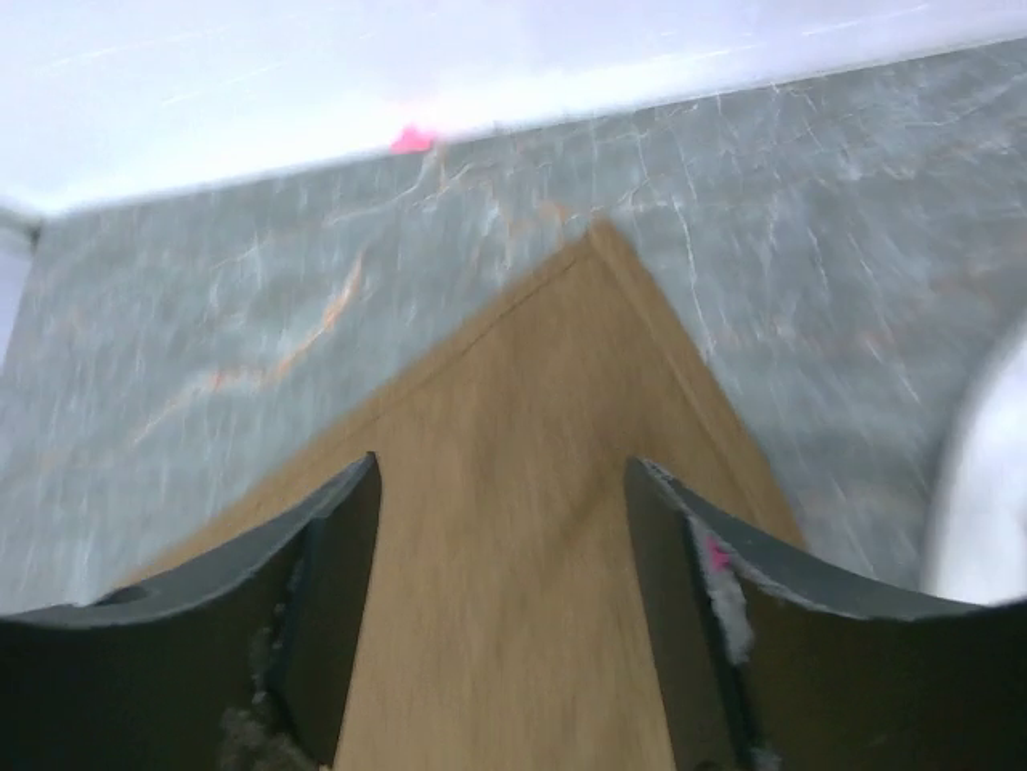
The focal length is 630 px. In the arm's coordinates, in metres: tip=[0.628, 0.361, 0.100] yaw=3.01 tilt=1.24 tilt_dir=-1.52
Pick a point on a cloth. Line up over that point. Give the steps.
Cloth: at (504, 657)
Spot straight below the gripper: (606, 509)
Gap right in the picture ≈ -0.041 m
Gap up in the picture ≈ -0.047 m
Picture right, in the arm's axes = (cos(yaw), sin(yaw)) = (cos(3.01), sin(3.01)) = (-0.991, 0.131)
Picture up, in the arm's axes = (-sin(yaw), cos(yaw)) = (-0.131, -0.991)
Move = gap right × picture right + gap up × picture up = -0.041 × (-0.991, 0.131) + (-0.047) × (-0.131, -0.991) = (0.047, 0.041) m
Target = tip + move = (0.628, 0.361) + (0.047, 0.041) = (0.675, 0.402) m
Length of the move = √(0.047² + 0.041²) = 0.062 m
Lined up to begin with (within 0.02 m)? 0.062 ≥ 0.02, so no
